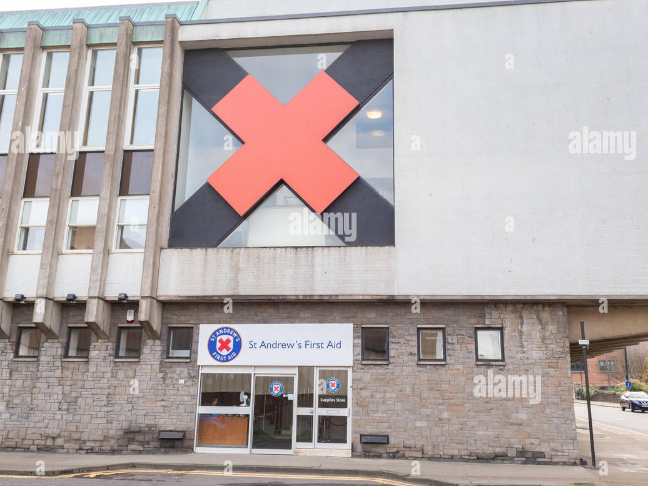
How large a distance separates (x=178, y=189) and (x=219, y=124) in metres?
2.38

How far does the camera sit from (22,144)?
16947 millimetres

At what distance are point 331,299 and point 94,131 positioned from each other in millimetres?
9006

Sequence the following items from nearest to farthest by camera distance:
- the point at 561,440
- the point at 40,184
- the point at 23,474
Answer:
the point at 23,474, the point at 561,440, the point at 40,184

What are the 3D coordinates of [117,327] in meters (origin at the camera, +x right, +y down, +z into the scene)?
(-5.96, 2.44, 16.19)

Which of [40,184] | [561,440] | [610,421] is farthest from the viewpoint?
[610,421]

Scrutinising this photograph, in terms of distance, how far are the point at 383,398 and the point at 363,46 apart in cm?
1051

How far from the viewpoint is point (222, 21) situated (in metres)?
17.5

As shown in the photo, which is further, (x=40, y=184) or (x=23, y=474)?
(x=40, y=184)

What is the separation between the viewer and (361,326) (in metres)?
15.5

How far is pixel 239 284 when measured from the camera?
1569 centimetres

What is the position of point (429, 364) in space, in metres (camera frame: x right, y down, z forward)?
(2.83, 3.26, 15.04)

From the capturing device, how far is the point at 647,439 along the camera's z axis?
21213 millimetres

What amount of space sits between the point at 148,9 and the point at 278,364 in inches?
542

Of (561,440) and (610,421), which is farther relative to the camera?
(610,421)

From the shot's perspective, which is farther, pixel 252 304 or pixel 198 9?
pixel 198 9

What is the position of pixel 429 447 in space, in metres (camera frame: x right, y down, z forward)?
(2.74, 5.32, 14.53)

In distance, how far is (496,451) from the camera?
14.3 metres

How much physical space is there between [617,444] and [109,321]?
56.3 ft

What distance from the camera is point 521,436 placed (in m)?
14.3

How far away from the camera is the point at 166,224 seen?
650 inches

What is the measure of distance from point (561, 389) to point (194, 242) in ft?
35.6

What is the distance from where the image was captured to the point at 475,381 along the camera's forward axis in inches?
583
